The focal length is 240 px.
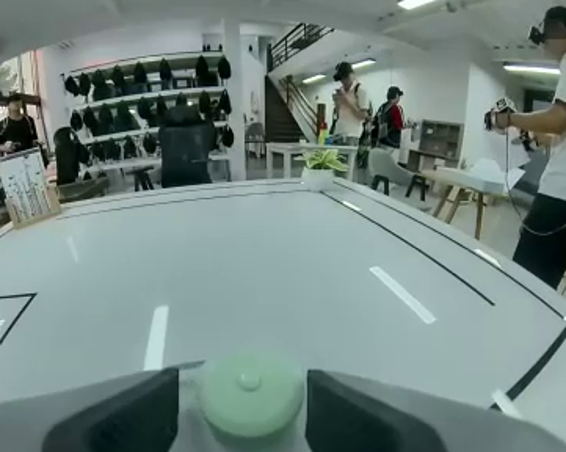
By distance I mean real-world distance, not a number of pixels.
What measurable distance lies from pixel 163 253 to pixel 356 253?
206 mm

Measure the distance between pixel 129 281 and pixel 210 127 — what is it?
1.90 m

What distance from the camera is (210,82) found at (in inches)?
103.35

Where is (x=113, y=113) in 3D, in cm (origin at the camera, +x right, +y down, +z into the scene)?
(-197.3, -143.6, 230.6)

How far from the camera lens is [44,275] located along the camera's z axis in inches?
6.75

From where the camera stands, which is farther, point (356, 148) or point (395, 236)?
point (356, 148)

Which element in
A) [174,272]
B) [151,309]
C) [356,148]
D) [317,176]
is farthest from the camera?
[356,148]

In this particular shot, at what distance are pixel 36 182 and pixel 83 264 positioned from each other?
0.31 meters

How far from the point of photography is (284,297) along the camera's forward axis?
0.586 feet

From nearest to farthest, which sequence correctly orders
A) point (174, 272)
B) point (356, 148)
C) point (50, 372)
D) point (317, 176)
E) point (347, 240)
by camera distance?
point (50, 372)
point (174, 272)
point (347, 240)
point (317, 176)
point (356, 148)

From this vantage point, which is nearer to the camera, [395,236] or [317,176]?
[395,236]

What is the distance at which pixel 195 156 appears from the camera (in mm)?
1837

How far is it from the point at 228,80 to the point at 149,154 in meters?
1.40

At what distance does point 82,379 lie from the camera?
8.9 centimetres

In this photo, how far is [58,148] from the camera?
57.87 inches

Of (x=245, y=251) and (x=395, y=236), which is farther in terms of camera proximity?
(x=395, y=236)

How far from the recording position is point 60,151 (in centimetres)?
148.8

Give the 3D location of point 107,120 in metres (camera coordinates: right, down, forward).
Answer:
(-2.017, -1.340, 2.250)

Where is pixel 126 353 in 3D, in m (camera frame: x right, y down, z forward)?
(-0.095, 0.079, 0.112)

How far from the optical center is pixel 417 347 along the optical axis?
0.450 ft

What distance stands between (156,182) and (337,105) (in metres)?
2.08

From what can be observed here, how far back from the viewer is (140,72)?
86.98 inches

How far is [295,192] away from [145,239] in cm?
29.3
